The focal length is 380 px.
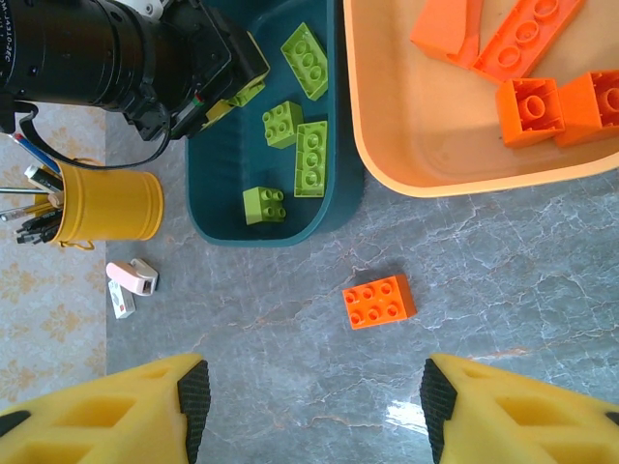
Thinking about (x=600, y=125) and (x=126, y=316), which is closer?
(x=600, y=125)

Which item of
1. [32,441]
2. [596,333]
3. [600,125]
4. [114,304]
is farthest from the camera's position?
[114,304]

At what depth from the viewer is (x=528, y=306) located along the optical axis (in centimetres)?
23.9

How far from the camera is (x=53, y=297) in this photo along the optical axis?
582 mm

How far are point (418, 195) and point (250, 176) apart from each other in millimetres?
213

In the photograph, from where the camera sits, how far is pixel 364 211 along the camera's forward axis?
311 mm

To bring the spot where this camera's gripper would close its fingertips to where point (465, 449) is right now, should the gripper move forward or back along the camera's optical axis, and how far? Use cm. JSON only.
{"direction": "back", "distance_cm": 2.4}

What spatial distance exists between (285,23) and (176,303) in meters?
0.339

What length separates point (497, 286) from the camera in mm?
250

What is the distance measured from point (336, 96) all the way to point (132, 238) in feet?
1.172

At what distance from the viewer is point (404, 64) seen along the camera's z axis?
0.928 feet

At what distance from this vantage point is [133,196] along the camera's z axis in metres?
0.456

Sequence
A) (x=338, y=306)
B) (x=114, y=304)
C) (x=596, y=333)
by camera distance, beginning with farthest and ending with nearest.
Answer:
(x=114, y=304) > (x=338, y=306) > (x=596, y=333)

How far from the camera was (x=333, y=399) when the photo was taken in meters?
0.327

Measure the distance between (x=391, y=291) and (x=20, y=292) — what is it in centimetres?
56.1

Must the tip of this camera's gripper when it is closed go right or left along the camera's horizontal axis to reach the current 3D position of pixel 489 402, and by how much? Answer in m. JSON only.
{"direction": "right", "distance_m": 0.031}

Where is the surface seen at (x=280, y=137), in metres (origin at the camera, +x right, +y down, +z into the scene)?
(-0.029, -0.081, 0.337)

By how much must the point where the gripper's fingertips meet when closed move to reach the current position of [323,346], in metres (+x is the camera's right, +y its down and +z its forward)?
(0.008, 0.069, 0.241)

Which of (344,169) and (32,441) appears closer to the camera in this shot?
(32,441)

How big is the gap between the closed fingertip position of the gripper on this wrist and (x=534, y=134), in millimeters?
188

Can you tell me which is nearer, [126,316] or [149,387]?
[149,387]

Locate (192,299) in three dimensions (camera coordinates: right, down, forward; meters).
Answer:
(-0.142, 0.083, 0.446)

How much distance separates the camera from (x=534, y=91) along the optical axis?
0.705 ft

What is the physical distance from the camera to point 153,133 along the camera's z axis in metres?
0.268

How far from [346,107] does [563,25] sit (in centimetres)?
13.6

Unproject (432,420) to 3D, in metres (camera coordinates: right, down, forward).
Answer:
(0.028, 0.044, 0.087)

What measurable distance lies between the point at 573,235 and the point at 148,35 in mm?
274
